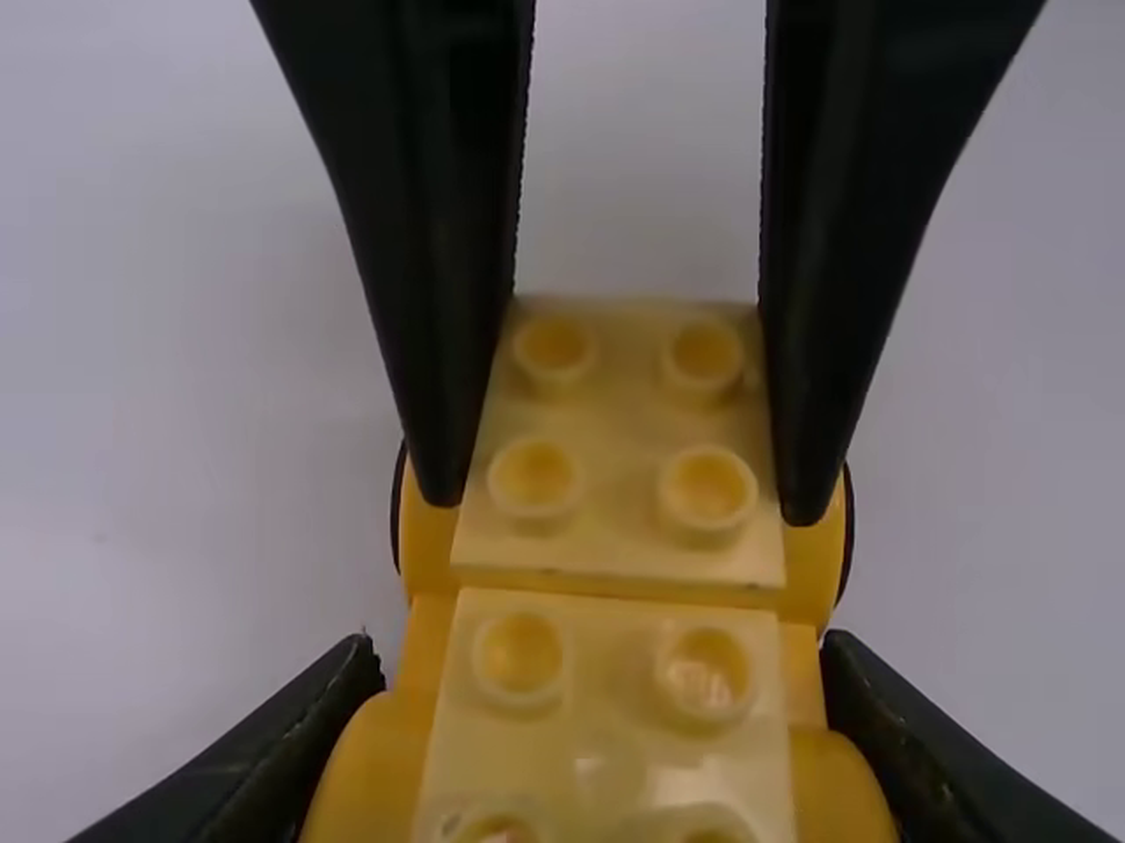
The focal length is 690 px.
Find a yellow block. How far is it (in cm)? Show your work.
Pixel: (595, 719)
Opposite edges: (435, 715), (784, 715)
Size in pixels = 784 - 435 = 349 px
True size: about 3.0 cm
Depth = focal length * true size / size in pixels = 690 * 3.0 / 349 = 5.9 cm
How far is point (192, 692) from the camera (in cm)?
10.3
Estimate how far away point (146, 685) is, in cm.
10.4
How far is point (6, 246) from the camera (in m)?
0.168
